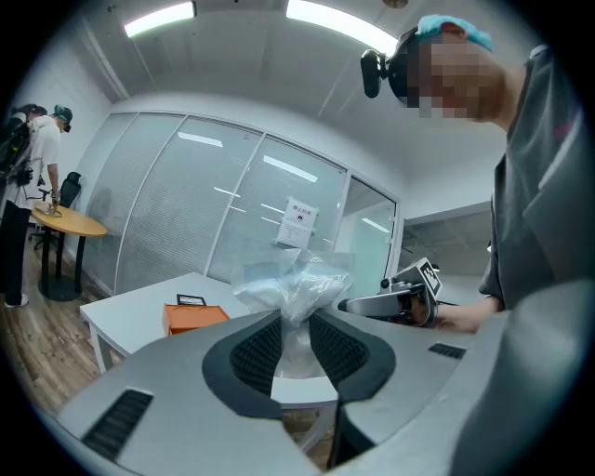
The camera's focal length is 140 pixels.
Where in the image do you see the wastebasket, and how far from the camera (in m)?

Not in frame

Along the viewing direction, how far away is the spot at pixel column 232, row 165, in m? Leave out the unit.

1.28

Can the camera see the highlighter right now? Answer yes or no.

No

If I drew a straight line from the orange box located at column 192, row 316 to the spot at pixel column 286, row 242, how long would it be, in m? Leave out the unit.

1.01

